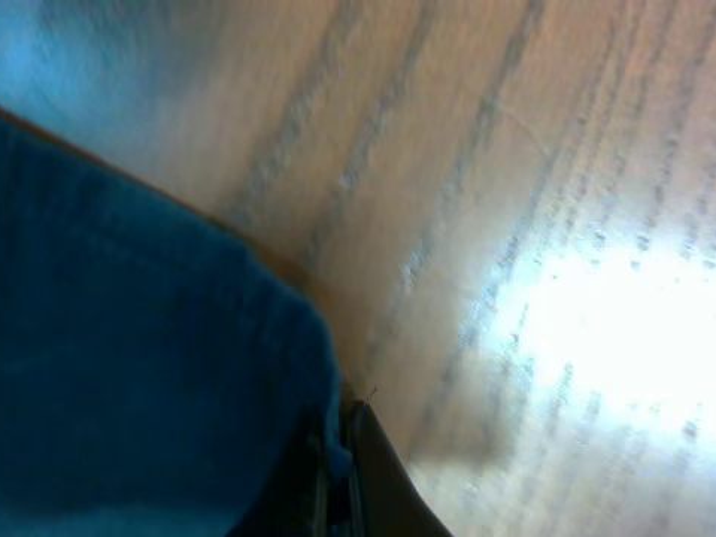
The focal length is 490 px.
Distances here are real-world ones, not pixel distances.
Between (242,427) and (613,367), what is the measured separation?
0.248ft

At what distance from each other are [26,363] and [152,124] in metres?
0.05

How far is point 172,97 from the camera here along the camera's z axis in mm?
88

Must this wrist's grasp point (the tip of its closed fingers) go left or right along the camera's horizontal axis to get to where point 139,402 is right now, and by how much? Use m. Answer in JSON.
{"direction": "left", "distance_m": 0.039}

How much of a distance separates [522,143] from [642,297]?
38 mm

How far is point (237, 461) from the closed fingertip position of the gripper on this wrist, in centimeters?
2.0

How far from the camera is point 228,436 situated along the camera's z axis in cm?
9.7

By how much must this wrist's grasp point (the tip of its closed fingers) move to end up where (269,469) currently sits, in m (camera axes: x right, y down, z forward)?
(-0.013, 0.006, 0.002)

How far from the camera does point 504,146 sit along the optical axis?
91 mm

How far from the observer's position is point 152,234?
9.0 cm

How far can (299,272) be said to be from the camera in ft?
0.31

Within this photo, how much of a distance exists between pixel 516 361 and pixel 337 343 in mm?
36

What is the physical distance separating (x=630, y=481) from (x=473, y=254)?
6.0 cm

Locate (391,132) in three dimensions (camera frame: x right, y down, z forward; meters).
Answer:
(0.006, -0.025, 0.090)

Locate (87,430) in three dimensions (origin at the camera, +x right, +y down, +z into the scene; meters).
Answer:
(-0.055, 0.033, 0.096)

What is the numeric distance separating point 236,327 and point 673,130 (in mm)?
89

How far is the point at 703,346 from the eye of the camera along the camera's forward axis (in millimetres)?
99

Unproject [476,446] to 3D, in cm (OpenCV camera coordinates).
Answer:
(2.5, 3.8, 10.3)

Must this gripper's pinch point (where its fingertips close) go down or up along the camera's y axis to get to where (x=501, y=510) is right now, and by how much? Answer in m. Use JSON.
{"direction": "down", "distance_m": 0.018}

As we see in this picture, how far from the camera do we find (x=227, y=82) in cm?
8.8

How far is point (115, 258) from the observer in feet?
0.30

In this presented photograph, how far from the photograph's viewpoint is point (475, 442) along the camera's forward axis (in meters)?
0.10
